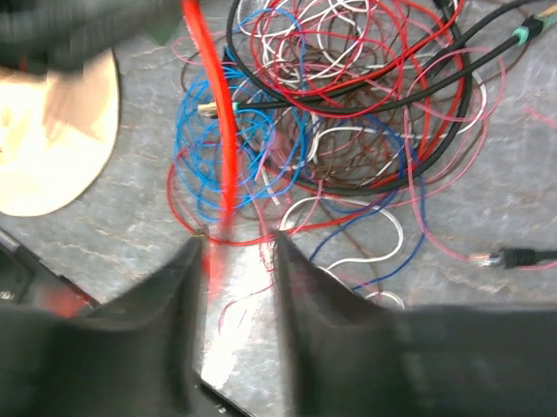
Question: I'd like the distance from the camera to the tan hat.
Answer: Maybe 402 mm.

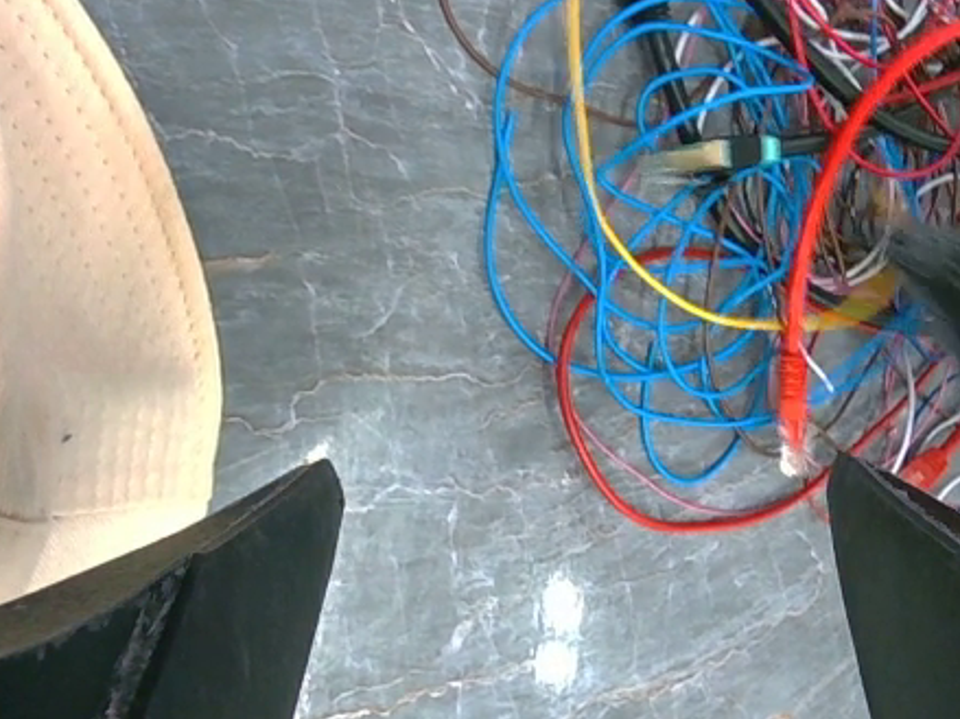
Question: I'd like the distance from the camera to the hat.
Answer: Maybe 152 mm.

